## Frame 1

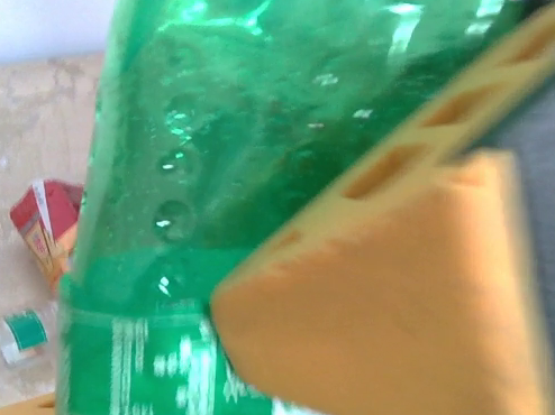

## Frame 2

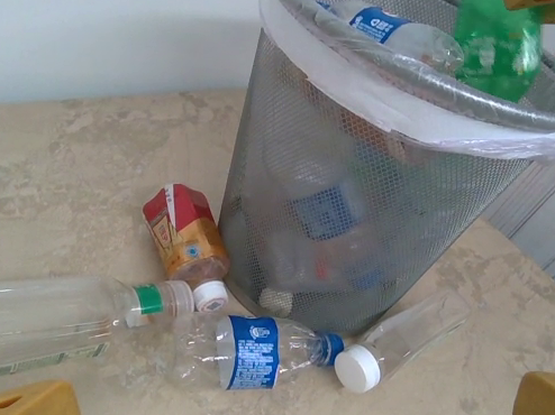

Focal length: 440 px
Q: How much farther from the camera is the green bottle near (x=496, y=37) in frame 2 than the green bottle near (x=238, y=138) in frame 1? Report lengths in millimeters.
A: 249 millimetres
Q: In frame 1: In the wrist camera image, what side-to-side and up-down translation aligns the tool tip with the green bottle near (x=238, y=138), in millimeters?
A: 9 millimetres left, 55 millimetres up
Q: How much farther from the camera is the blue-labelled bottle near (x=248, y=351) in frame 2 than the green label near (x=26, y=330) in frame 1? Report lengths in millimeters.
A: 62 millimetres
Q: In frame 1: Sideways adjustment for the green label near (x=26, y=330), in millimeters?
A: 180 millimetres left
